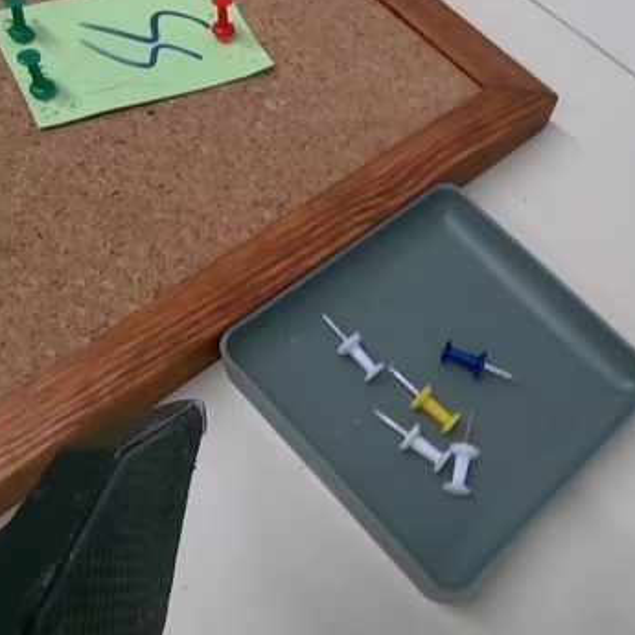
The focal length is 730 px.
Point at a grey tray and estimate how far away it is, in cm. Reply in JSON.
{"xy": [543, 324], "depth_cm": 21.7}
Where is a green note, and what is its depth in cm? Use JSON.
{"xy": [126, 45], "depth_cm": 22.8}
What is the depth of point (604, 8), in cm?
29.8
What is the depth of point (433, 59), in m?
0.249
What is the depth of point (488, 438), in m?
0.199
